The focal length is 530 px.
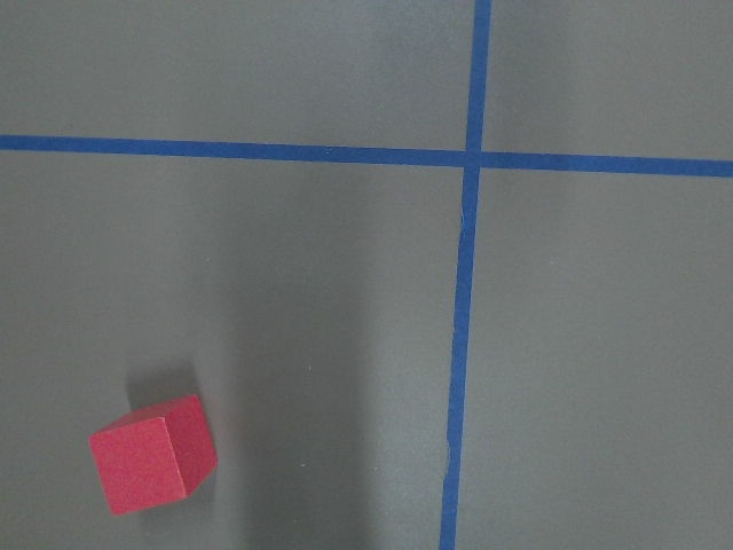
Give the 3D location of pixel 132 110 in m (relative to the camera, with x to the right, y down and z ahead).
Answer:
(-0.157, -0.109, 0.353)

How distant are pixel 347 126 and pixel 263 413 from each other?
0.199 meters

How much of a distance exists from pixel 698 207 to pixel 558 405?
15.3 cm

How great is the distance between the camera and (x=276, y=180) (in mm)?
349

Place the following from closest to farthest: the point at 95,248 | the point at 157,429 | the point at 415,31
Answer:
the point at 157,429 < the point at 415,31 < the point at 95,248

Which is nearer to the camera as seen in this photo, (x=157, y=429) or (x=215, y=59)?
(x=157, y=429)

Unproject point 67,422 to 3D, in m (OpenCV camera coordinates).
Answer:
(-0.209, 0.104, 0.368)

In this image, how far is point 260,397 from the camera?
1.175 ft

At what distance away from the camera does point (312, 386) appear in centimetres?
35.5

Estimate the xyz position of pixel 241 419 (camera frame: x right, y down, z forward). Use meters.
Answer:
(-0.086, 0.100, 0.360)

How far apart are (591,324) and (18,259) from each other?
38.8 centimetres

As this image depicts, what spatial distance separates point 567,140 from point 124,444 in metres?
0.330

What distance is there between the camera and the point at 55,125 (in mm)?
357

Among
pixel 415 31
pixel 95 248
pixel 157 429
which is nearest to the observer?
pixel 157 429

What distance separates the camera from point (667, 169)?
331 mm

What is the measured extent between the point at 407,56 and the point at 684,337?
252 mm

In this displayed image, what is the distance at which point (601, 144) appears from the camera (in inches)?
13.12

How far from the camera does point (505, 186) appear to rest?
1.112ft

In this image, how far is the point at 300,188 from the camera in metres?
0.348

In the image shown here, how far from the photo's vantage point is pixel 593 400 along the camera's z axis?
0.343 metres

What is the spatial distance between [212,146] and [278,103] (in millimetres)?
52

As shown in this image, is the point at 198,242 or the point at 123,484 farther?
the point at 198,242
